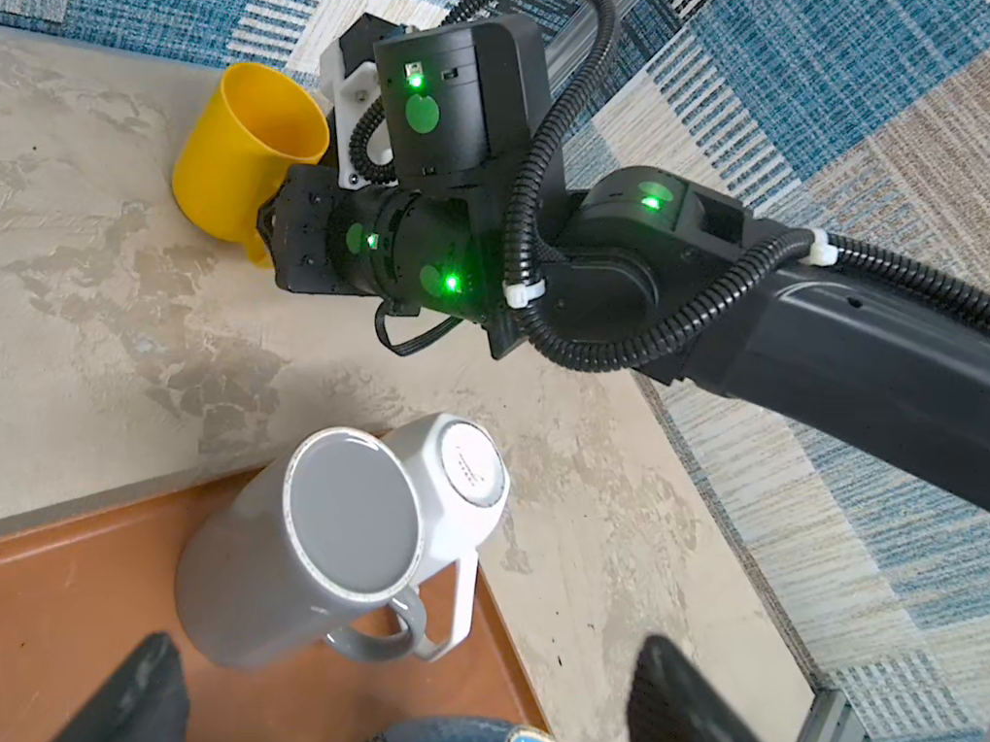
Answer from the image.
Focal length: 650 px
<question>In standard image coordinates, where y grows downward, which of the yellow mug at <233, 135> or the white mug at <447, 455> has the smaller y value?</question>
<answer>the yellow mug</answer>
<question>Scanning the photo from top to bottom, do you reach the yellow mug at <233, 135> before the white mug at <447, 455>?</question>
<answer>yes</answer>
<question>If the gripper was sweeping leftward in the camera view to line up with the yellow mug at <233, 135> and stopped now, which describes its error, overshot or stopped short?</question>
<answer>stopped short</answer>
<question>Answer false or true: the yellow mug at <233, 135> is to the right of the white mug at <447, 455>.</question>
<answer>false</answer>
